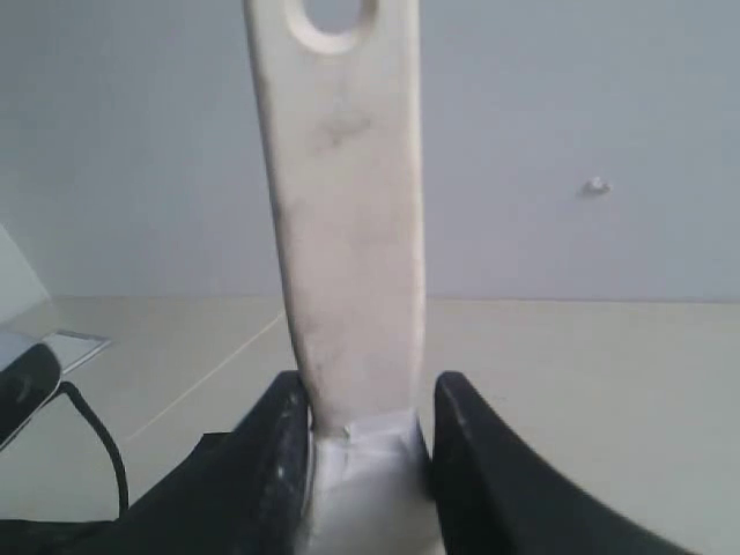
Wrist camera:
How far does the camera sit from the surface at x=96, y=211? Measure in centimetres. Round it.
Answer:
It's roughly 124 cm from the lens.
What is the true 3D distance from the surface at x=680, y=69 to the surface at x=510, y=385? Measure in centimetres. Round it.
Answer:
Somewhere around 29 cm.
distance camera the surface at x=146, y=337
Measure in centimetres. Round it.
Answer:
Around 108 cm.
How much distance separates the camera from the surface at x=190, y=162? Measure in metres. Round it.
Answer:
Roughly 0.92 m.
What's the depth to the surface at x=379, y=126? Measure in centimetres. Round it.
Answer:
I'd say 8 cm.
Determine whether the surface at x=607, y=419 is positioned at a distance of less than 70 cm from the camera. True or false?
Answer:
true
